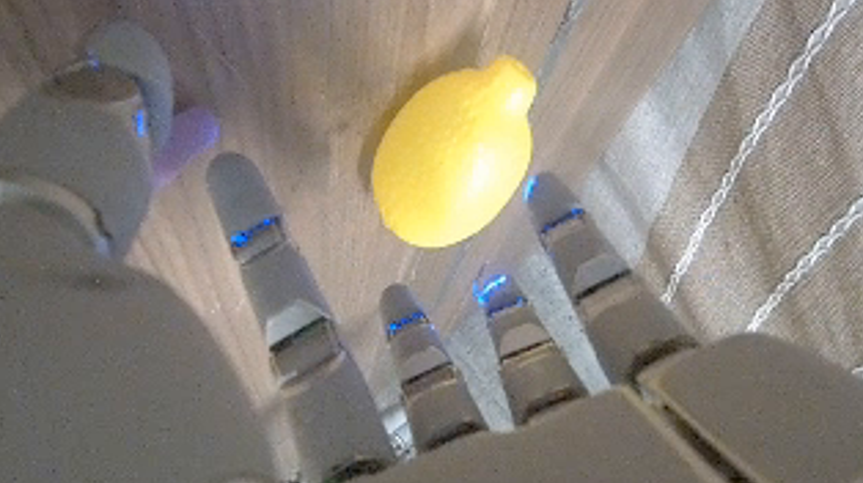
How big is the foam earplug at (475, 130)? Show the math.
Physical size ≈ 8.0 cm
Endpoints: (388, 230), (530, 69)
Size in pixels = √((530 - 388)² + (230 - 69)²) = 215 px
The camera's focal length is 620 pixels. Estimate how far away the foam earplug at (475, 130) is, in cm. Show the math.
Distance = focal length × physical size / size in pixels = 620 × 8.0 / 215 = 23.1 cm
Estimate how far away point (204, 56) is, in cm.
15.2
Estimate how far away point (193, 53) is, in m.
0.15
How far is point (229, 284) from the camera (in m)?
0.26
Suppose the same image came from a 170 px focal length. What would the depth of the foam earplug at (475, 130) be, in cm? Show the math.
Distance = focal length × physical size / size in pixels = 170 × 8.0 / 215 = 6.3 cm
